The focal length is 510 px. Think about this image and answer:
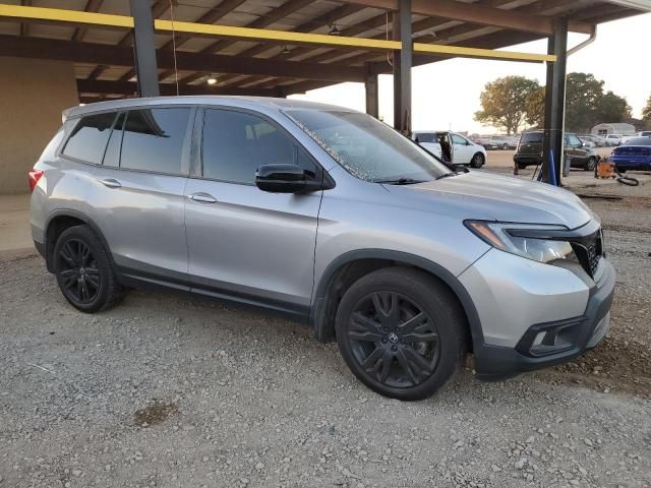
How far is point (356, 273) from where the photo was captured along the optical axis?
10.1ft

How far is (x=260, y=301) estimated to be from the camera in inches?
129

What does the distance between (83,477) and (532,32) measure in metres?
12.5

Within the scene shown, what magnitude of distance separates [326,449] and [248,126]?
2.08 m

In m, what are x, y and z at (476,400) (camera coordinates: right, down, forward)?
(0.87, 0.90, 2.93)

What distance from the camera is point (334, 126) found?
3453mm

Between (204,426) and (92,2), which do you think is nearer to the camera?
(204,426)

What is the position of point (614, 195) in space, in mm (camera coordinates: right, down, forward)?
(6285, -1049, 11023)

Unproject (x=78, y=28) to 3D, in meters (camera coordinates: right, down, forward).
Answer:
(-5.51, -4.80, 11.34)

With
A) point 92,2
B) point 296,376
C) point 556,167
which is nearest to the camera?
point 296,376

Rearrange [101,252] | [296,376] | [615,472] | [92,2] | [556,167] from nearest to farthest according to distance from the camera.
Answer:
[615,472] → [296,376] → [101,252] → [92,2] → [556,167]

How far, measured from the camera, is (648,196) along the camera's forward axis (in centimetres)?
1118

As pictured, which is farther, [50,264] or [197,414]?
[50,264]

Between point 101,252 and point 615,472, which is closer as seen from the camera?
point 615,472

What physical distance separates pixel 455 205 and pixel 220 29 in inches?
239

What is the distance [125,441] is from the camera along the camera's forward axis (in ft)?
8.52

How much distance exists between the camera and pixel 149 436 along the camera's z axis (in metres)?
2.64

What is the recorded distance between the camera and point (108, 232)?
3926 mm

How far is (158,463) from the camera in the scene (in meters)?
2.43

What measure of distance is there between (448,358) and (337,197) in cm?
108

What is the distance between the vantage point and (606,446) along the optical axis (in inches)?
97.3

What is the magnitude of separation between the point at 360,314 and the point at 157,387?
135 cm

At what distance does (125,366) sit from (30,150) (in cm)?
1206
